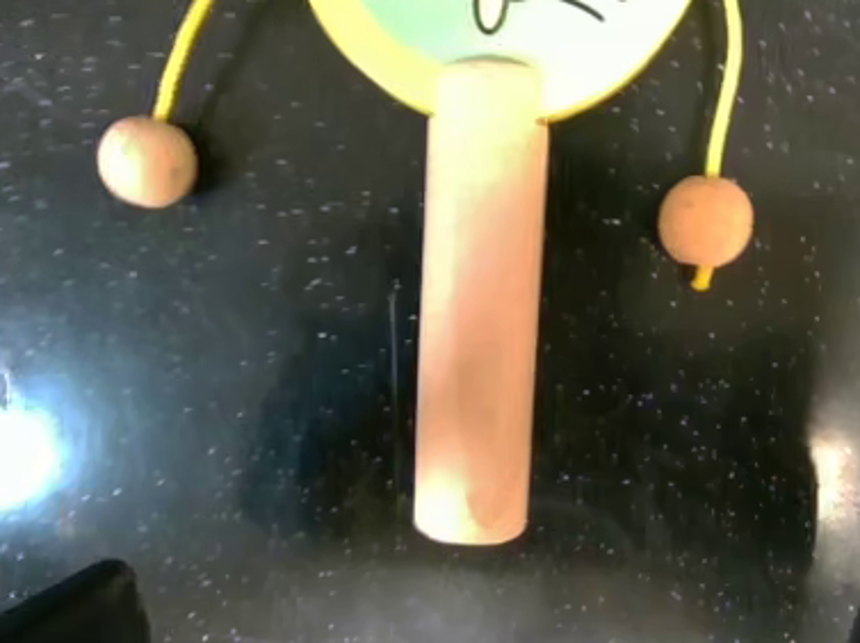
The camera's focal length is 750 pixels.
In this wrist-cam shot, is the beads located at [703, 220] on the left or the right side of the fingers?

right

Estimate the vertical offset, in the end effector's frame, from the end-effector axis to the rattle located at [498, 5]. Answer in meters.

0.07 up

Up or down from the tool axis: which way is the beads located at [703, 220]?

up

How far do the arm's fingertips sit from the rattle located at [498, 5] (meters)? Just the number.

0.07

